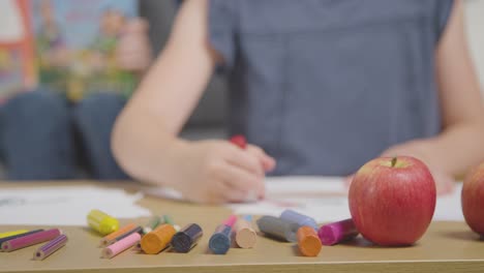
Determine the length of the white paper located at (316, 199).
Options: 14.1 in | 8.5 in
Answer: 14.1 in
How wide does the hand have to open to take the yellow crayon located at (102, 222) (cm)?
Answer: 1.7 cm.
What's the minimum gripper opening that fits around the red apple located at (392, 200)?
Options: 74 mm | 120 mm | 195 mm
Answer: 74 mm
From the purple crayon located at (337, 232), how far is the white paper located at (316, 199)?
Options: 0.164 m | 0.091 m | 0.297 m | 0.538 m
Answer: 0.297 m
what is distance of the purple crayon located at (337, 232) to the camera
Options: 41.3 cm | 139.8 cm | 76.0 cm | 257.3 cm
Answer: 76.0 cm
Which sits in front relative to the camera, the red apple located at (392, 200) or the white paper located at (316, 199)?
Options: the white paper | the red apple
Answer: the red apple
